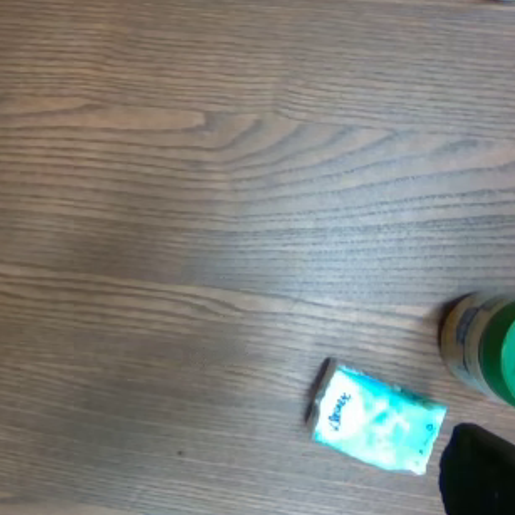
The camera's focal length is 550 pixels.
To fit around the teal packet at column 373, row 420, the fingers should spread 4.9 cm.
Measured end to end, the teal packet at column 373, row 420 is approximately 7.6 cm.
